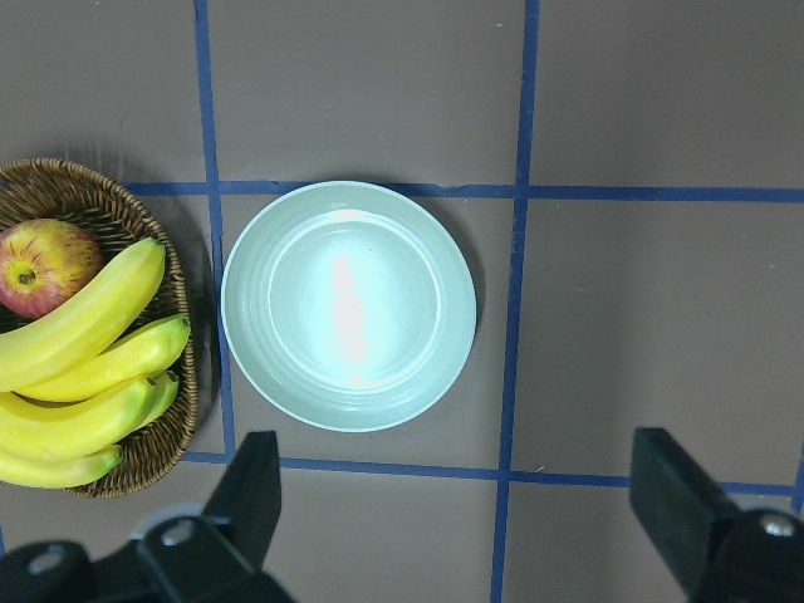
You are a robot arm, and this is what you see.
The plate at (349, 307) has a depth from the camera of 47 centimeters.
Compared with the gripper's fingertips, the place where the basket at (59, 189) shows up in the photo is higher.
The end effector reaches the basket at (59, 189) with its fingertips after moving 29 centimeters to the left, 6 centimeters up and 30 centimeters forward.
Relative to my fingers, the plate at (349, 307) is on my left.
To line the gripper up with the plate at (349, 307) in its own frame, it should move 7 centimeters to the left and 3 centimeters down.
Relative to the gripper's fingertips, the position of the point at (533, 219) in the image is higher.
